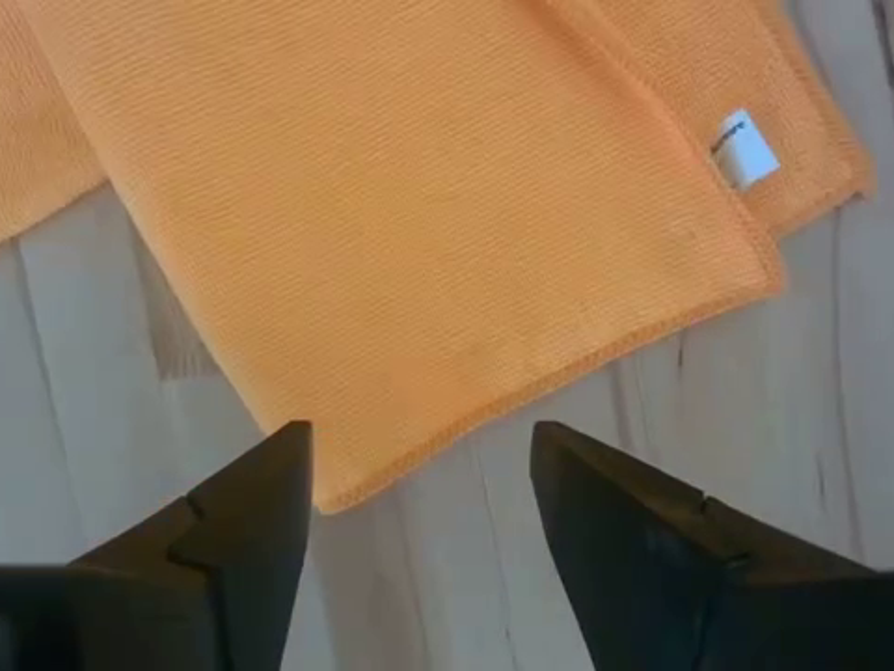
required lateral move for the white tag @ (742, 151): right
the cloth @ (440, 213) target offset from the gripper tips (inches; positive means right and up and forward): (0.5, 1.0, 3.9)
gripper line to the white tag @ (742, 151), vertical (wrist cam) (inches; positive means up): 1.8
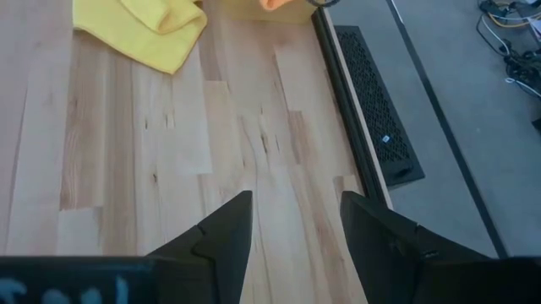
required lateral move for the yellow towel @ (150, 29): left
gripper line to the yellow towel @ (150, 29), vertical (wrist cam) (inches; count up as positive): 3.5
